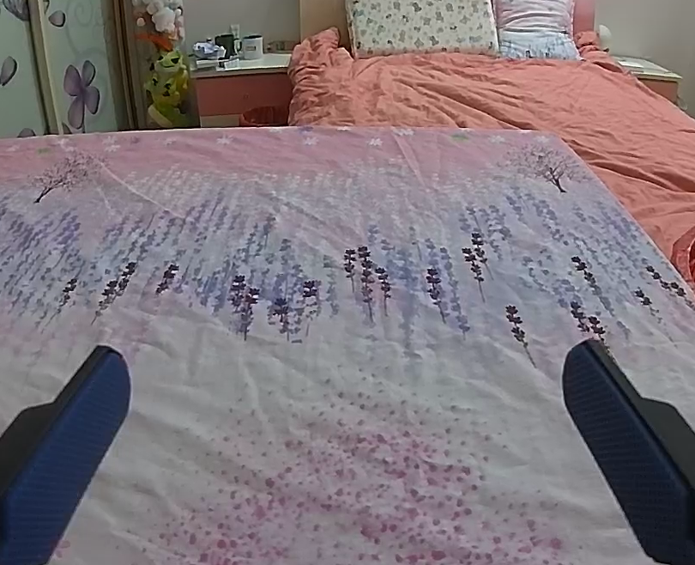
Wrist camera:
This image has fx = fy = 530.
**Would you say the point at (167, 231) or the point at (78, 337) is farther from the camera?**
the point at (167, 231)

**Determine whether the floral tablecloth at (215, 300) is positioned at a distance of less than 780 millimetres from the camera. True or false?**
true

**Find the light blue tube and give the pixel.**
can't see any light blue tube

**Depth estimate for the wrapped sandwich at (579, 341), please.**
no wrapped sandwich in this image

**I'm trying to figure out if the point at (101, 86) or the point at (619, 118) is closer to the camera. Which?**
the point at (619, 118)

